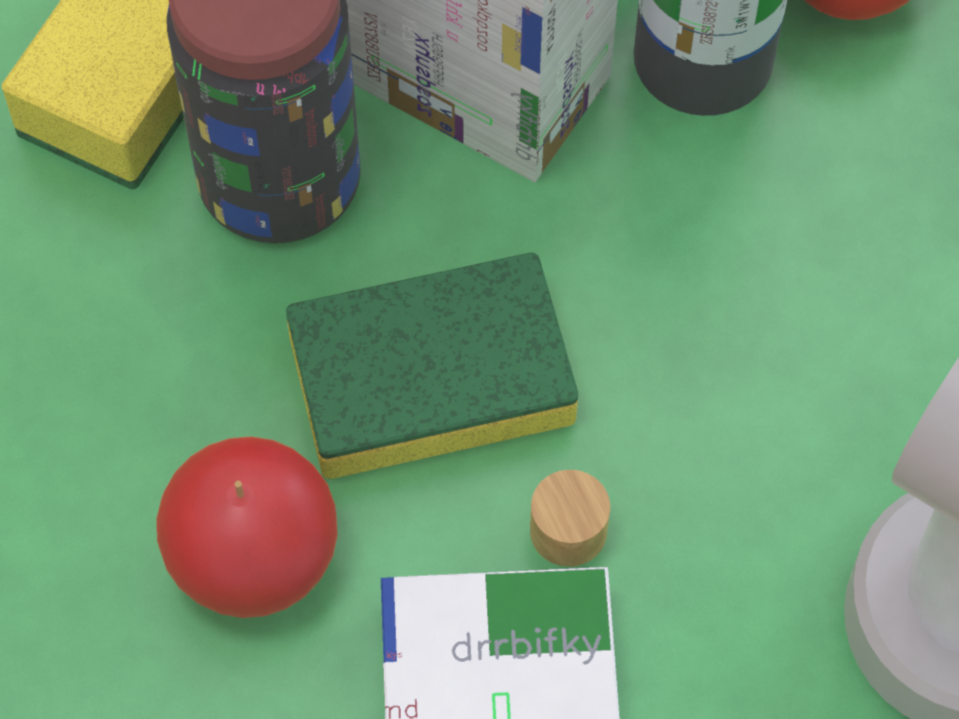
**Question:** How far back from the lens is the cylinder at pixel (569,518)?
**Answer:** Approx. 38.0 inches

**Question:** From this vantage point, how far off is the sponge at pixel (432,365)?
**Answer:** Approx. 39.0 inches

**Question:** please estimate depth for the spot at (889,255)
**Answer:** Approx. 41.0 inches

**Question:** I'd like the distance from the camera to the spot at (396,372).
**Answer:** Approx. 38.9 inches

**Question:** Compute the depth of the spot at (429,63) in camera coordinates.
**Answer:** Approx. 40.3 inches

**Question:** Looking at this photo, what's the depth of the spot at (128,349)?
**Answer:** Approx. 40.2 inches

**Question:** is the camera less than 90 inches away from the spot at (506,437)
True or false?
**Answer:** True

**Question:** Give me the depth of the spot at (899,651).
**Answer:** Approx. 36.6 inches

